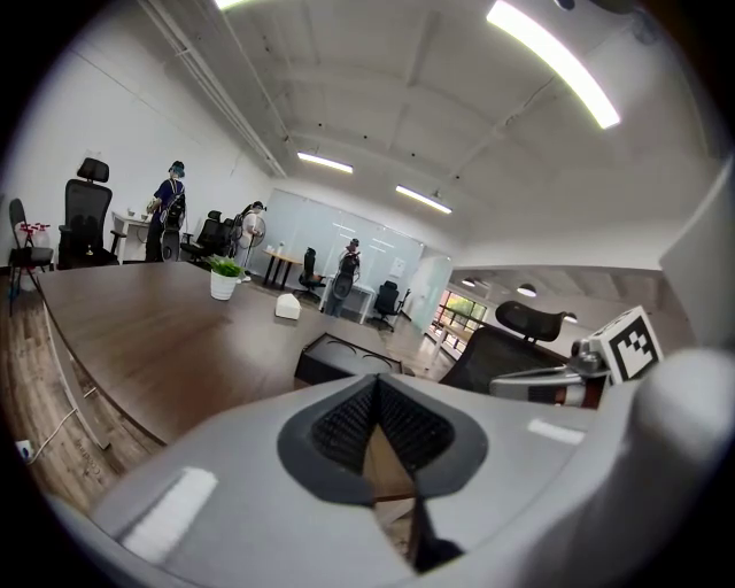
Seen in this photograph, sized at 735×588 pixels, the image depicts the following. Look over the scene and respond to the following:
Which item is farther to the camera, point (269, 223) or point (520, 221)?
point (269, 223)

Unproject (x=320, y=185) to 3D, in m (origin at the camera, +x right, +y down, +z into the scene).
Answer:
(-1.297, -2.821, 4.044)

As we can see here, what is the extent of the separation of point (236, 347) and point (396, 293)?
400.9 cm

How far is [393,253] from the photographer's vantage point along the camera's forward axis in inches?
169.76

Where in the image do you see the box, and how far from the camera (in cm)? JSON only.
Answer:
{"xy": [343, 358], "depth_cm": 39.2}

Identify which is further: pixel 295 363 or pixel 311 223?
pixel 311 223

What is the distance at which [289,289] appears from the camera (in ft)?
12.876

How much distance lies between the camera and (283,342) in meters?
0.473

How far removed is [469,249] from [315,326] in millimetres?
4553

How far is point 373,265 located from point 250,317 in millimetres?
3892

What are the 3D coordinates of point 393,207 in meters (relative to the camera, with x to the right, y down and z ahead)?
(0.594, -2.187, 4.156)

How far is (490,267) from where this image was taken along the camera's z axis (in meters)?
3.197

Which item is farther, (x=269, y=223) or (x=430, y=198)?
(x=269, y=223)

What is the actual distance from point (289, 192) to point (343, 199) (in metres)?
1.504

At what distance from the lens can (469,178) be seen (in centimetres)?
302.3

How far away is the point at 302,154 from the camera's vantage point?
288.8 centimetres

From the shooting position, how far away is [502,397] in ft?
0.468

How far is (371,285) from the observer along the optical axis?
4365mm
